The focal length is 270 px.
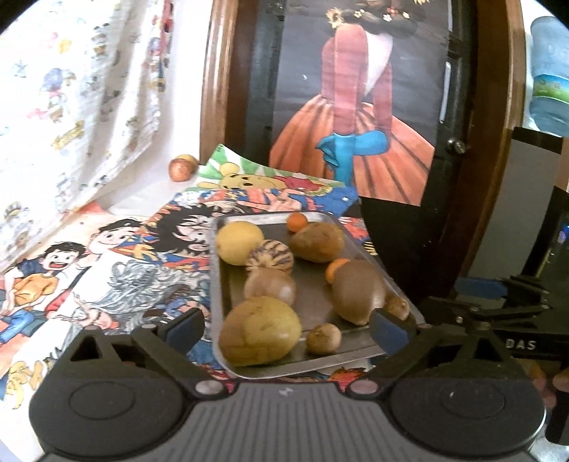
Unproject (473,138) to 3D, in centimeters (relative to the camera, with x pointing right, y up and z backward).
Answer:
(68.4, 40.0, -72.9)

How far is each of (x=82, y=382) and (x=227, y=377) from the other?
15.1 cm

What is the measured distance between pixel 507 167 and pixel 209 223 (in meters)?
0.826

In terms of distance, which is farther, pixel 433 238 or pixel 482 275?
pixel 433 238

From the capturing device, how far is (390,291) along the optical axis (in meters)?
0.280

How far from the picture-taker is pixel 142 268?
0.938 feet

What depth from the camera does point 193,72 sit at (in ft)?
1.905

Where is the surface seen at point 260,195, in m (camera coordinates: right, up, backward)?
(-0.052, 0.098, -0.500)

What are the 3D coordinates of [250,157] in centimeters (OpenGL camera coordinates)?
(-13.2, 32.4, -91.0)

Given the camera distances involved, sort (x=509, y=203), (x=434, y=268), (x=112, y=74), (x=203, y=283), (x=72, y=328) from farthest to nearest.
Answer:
(x=434, y=268) > (x=509, y=203) > (x=112, y=74) > (x=203, y=283) > (x=72, y=328)

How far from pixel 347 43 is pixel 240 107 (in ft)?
1.435

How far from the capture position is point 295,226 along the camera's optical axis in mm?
403

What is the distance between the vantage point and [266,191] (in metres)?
0.509

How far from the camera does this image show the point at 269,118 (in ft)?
2.741

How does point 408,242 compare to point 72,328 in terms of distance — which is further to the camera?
point 408,242

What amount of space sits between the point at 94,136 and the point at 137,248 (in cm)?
22.5

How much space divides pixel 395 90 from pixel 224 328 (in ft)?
3.022

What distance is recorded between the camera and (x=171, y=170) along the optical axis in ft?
1.937

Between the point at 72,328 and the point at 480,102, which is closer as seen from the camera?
the point at 72,328

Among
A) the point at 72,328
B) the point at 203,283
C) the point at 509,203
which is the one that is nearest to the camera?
the point at 72,328

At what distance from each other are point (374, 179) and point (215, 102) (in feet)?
1.988

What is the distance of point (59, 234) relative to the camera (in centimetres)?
30.8

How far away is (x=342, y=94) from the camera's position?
77.1 centimetres
